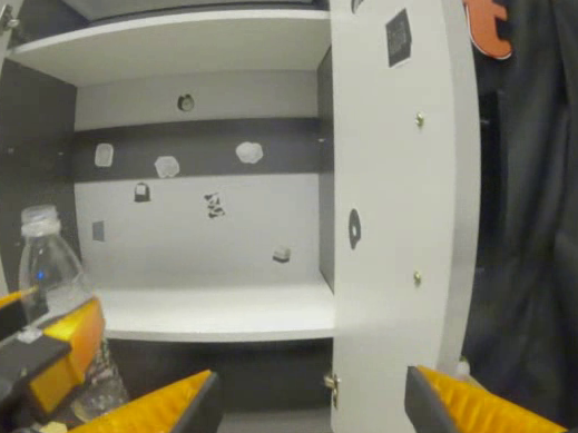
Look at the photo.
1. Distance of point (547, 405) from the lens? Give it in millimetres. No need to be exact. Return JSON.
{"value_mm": 719}
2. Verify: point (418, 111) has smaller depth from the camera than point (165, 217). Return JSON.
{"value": true}
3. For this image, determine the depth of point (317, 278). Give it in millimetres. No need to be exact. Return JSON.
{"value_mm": 609}
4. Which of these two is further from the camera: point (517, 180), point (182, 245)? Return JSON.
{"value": "point (517, 180)"}
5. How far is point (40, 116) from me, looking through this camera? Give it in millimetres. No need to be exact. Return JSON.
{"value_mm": 484}
